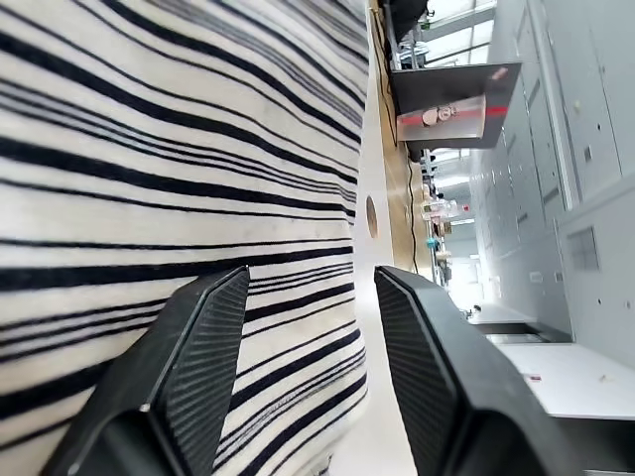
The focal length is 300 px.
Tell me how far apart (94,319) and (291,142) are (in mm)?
120

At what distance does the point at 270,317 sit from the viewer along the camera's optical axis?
0.424ft

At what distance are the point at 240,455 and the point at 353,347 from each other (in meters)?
0.10

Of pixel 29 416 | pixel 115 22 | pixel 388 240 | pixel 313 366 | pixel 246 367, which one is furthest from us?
pixel 388 240

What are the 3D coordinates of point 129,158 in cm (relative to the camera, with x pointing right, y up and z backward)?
(-5.1, 2.7, -8.4)

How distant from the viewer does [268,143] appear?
0.445ft

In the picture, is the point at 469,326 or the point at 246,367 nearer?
the point at 469,326

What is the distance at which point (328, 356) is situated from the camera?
0.17 meters

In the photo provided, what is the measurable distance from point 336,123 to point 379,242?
16.1 centimetres

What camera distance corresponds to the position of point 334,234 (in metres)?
0.19

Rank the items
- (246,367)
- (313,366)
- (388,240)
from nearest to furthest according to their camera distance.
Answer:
(246,367), (313,366), (388,240)

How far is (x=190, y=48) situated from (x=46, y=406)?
0.11 m

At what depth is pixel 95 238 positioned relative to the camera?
0.07 meters

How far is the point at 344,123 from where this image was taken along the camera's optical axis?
219mm

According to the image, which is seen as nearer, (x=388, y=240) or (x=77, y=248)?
(x=77, y=248)

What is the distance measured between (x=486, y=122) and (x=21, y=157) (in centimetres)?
80.0

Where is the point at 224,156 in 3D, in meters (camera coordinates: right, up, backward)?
(-0.033, 0.037, -0.112)

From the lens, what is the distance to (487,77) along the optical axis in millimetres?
586

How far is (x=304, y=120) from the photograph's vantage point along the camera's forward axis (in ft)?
0.56

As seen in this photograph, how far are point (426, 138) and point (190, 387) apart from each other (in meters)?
0.74

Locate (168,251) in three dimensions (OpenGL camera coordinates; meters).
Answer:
(-0.044, 0.002, -0.091)

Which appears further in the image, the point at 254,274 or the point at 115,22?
the point at 254,274

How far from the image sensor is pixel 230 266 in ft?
0.36
